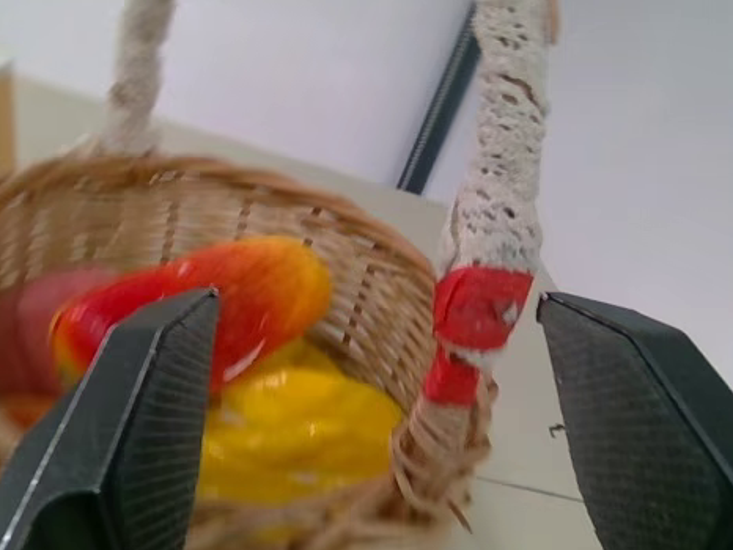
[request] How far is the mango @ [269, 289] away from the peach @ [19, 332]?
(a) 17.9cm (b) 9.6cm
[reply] (b)
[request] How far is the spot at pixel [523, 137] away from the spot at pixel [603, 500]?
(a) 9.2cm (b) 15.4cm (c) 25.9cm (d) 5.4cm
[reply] (a)
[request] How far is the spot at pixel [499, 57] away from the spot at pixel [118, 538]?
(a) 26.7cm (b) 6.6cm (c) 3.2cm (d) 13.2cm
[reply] (d)
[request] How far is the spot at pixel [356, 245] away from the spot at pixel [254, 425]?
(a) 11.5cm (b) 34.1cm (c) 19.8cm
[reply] (a)
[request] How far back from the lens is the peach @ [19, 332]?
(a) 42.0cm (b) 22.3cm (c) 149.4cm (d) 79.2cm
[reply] (b)
